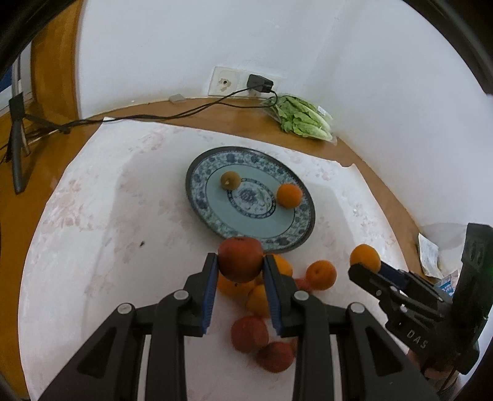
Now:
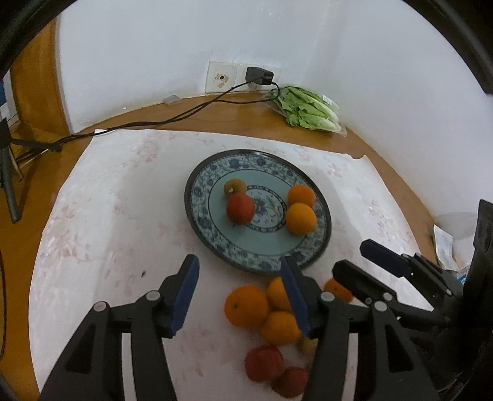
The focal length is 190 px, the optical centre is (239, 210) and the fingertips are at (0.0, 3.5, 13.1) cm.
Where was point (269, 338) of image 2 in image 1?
[254, 309]
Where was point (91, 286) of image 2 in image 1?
[91, 253]
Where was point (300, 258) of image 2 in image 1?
[285, 243]
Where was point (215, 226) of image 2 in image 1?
[210, 208]
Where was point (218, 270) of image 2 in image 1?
[210, 243]
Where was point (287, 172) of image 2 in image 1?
[277, 170]
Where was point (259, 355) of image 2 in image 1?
[245, 324]
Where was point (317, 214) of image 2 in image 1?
[302, 207]
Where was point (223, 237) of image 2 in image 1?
[216, 218]
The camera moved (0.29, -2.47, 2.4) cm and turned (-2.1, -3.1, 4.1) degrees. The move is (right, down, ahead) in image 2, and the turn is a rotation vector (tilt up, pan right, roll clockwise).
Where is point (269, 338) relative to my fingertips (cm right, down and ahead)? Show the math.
Match in image 1: (254, 309)
Lens distortion: too large to triangulate
Depth by eye ≈ 12.1 cm
Right of the camera ≈ 2.3 cm
Down from the camera ≈ 9.8 cm
From the fingertips = (right, down, depth) - fingertips = (2.3, 9.8, 12.1) - (0.0, 3.5, 13.1) = (2.3, 6.3, -1.0) cm
Would closing now pinch that exact spot? no
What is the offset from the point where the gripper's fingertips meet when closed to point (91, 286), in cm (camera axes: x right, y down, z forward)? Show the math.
Match in image 1: (91, 253)
Lens distortion: too large to triangulate
Depth by eye ≈ 12.6 cm
Right of the camera ≈ -13.6 cm
Down from the camera ≈ 7.0 cm
From the fingertips = (right, down, depth) - fingertips = (-13.6, 7.0, 12.6) - (0.0, 3.5, 13.1) = (-13.6, 3.5, -0.5) cm
Would closing now pinch that exact spot? no
